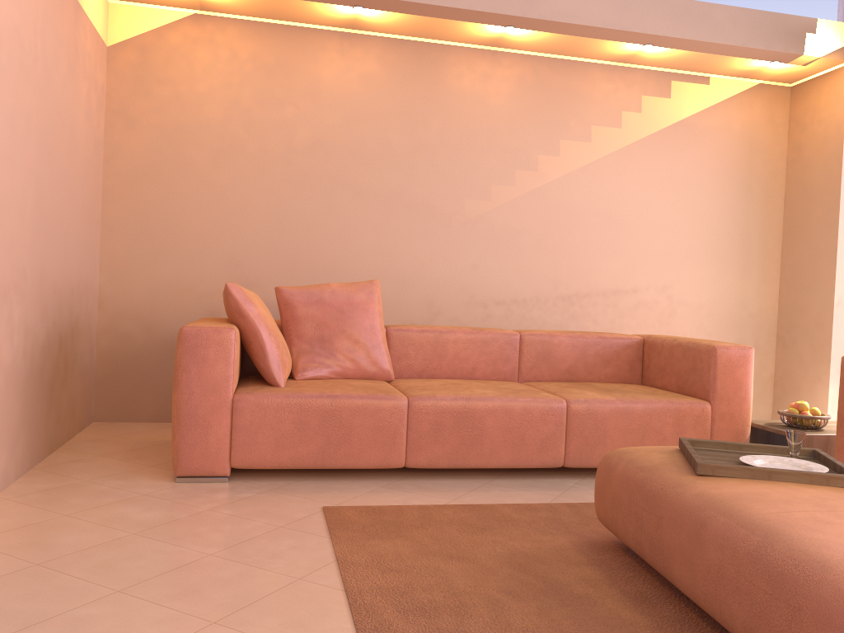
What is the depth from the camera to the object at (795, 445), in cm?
233.7
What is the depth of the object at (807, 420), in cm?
361.9
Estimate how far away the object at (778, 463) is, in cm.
218.0
